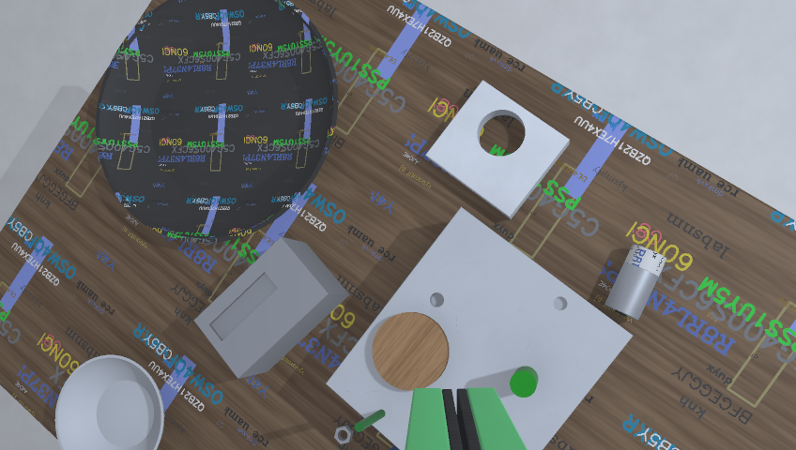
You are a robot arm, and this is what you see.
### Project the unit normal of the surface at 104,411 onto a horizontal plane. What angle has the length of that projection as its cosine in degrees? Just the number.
90

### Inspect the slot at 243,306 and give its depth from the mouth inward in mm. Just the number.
3

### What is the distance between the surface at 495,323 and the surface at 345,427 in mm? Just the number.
161

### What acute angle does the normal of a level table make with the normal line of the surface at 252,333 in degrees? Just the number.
0

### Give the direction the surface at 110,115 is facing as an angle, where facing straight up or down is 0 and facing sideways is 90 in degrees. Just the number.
34

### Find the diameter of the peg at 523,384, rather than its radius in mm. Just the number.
17

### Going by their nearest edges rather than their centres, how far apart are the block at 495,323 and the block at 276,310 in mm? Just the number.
42

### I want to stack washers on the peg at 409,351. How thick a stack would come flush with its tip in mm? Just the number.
7

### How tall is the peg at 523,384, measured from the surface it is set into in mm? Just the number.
35

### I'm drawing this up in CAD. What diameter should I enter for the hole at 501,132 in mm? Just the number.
38

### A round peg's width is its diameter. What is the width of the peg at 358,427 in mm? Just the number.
6

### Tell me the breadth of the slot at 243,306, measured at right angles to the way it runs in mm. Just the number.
17

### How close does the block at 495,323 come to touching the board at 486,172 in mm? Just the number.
17

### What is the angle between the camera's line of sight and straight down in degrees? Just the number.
15

